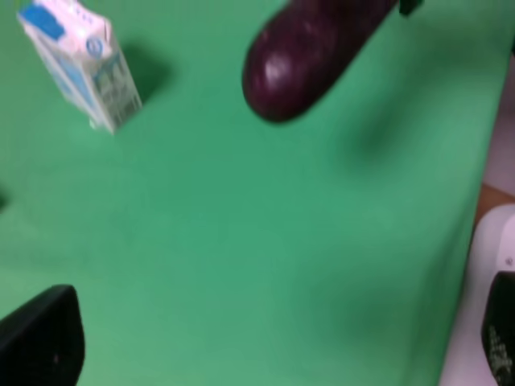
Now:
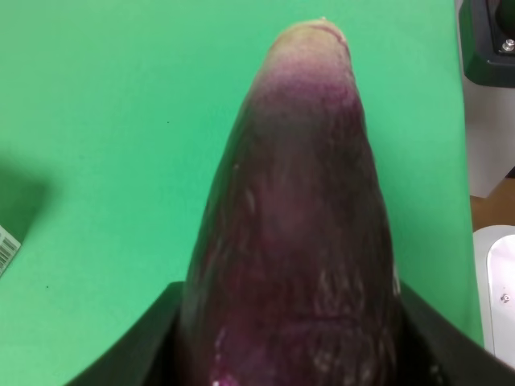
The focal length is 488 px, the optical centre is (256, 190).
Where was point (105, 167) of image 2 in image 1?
[206, 70]
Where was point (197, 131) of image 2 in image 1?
hidden
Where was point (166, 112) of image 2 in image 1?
hidden
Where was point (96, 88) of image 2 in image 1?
[212, 13]
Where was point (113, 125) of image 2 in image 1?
[219, 42]
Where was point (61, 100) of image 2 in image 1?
[185, 16]
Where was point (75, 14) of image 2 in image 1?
out of view
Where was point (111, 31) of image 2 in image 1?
out of view
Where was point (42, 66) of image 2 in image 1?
out of view
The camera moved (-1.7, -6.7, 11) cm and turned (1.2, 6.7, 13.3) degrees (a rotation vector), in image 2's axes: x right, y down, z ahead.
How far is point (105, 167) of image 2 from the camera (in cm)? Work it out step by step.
Same point in image 1: (206, 70)
Lens distortion: small
With the camera's turn undone = (206, 70) rotated by (-1.2, -6.7, -13.3) degrees = (122, 100)
Parallax in y = 100 - 167 = -67 px
Pixels from centre = 100 - 190 = -90 px
Depth = (focal length · move down - pixels from centre · move ahead) / parallax = (488 · (-6.7) - (-90) · 11) / (-67) = (-3269.6 - (-990)) / (-67) = -2279.6 / (-67) = 34.0 cm
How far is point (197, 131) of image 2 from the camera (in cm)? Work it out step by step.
Same point in image 1: hidden, so can't triangulate
Estimated depth ≈ 35.2 cm
